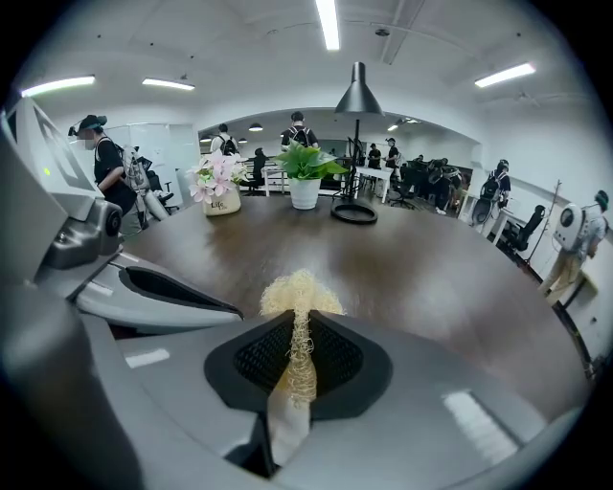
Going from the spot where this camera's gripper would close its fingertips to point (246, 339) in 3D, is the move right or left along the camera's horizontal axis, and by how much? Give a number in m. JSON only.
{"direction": "left", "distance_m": 0.023}

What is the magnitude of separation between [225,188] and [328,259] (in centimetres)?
32.7

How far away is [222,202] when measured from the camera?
0.394 meters

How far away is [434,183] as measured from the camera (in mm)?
2948

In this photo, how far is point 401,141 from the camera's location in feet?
10.259

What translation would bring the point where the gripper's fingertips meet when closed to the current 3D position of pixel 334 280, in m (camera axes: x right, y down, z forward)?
(0.048, 0.001, 0.089)

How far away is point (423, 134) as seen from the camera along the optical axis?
273.6 cm

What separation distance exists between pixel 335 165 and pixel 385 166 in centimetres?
394.4

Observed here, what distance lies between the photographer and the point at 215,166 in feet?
1.048

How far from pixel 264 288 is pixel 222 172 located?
328 millimetres

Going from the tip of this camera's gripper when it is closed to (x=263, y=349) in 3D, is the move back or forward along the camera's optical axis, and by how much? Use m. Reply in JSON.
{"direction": "back", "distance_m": 0.036}

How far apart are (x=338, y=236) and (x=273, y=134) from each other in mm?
4484

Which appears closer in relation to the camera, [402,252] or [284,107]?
[402,252]

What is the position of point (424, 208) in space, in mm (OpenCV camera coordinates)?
(3065, -878, 3045)

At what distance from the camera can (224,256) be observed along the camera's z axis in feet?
0.780

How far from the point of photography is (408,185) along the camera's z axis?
2648 mm

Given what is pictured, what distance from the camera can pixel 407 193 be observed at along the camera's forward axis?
2727 millimetres

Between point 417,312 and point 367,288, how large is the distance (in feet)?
0.235

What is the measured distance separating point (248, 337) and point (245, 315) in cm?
9.4

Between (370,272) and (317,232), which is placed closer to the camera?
(370,272)

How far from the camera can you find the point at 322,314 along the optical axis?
9.5 cm

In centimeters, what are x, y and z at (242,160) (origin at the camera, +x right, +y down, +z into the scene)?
(-19.7, -26.1, 40.4)

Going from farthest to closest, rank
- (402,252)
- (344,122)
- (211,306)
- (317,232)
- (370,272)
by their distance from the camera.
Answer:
1. (344,122)
2. (317,232)
3. (402,252)
4. (370,272)
5. (211,306)

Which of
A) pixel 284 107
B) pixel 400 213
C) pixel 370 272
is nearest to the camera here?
pixel 370 272

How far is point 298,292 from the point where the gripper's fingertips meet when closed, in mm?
14

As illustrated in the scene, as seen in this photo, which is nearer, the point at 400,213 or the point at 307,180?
the point at 307,180

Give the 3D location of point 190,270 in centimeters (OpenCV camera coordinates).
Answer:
(-19.1, 4.7, 20.2)
